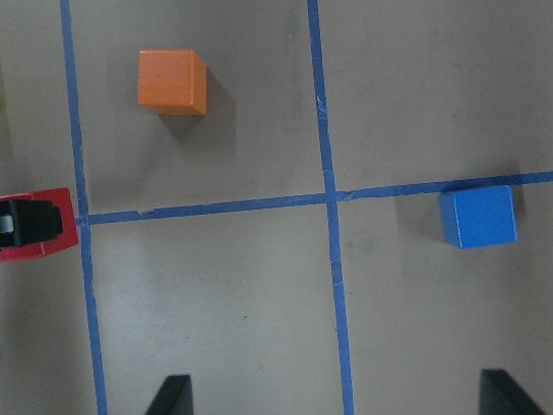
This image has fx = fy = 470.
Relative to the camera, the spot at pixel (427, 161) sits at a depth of 44.6 centimeters.
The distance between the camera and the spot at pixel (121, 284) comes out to 47.6 centimeters.
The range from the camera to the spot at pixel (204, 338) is 47.0 centimeters.
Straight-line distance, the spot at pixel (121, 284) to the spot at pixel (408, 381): 29.7 centimeters.
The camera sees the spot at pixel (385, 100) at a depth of 44.9 centimeters.
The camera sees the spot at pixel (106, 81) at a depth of 47.4 centimeters.
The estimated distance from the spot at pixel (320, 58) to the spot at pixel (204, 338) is 29.5 centimeters.
